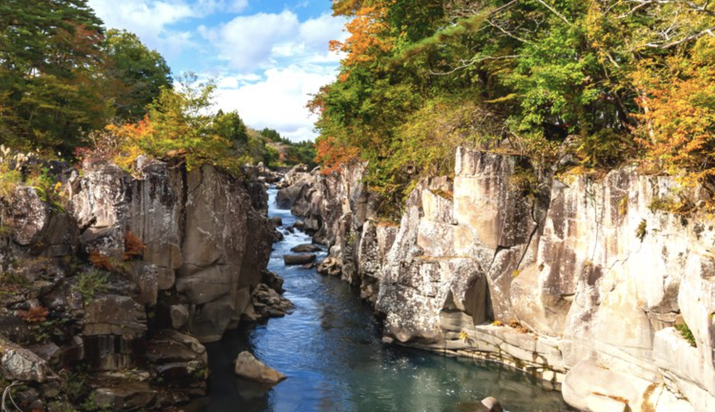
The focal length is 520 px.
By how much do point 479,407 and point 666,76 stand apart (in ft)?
37.4

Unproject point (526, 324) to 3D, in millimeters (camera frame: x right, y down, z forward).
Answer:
(6307, 4456, 20653)

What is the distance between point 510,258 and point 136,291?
557 inches

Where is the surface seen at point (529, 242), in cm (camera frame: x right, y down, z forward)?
(664, 137, 2129)

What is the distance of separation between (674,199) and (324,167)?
23.0 meters

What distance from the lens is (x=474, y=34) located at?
2204 cm

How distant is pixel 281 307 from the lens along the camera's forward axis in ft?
87.5

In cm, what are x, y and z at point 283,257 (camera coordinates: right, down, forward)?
(-553, 372, 3790)

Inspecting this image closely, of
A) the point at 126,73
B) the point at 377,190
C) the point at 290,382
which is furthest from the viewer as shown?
the point at 126,73

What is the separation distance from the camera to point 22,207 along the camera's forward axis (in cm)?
1440

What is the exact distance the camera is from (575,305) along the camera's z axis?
1870cm

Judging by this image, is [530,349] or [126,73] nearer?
[530,349]

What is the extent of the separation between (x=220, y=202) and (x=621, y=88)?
1548 centimetres

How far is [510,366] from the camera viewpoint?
20514 millimetres

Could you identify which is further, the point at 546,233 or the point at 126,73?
the point at 126,73

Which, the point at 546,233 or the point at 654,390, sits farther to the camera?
the point at 546,233

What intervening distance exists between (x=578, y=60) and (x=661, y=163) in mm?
4338

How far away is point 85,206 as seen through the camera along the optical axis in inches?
742

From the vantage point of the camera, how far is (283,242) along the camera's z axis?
44061 millimetres

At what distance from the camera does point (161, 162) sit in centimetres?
1974

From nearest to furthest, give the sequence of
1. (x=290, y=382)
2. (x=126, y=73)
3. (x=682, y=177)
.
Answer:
(x=682, y=177) → (x=290, y=382) → (x=126, y=73)

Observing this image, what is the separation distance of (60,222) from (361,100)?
53.1 feet

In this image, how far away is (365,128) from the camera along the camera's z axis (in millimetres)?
28294
